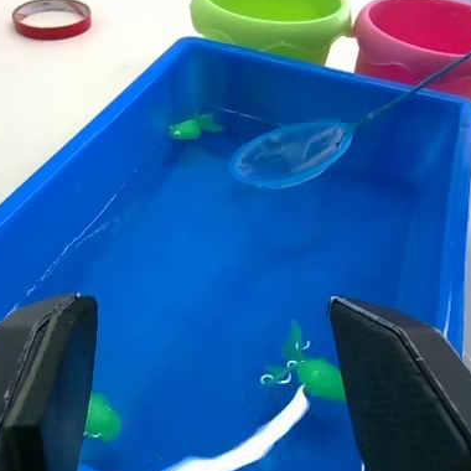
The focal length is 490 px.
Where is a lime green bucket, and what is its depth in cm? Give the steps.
Pixel: (260, 26)
Opposite edges: (193, 24), (350, 24)
Span in pixels = 350 - 193 = 157 px
Physical span ≈ 11.9 cm
Distance from the camera = focal length · physical span / span in pixels = 490 · 11.9 / 157 = 37.1 cm
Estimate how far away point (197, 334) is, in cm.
23.6
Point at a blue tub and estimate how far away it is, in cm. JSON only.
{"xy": [200, 265], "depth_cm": 26.7}
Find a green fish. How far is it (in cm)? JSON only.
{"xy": [190, 129], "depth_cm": 34.3}
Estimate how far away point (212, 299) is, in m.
0.252
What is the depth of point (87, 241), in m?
0.276
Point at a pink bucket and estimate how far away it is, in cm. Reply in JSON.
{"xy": [396, 46], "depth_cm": 32.6}
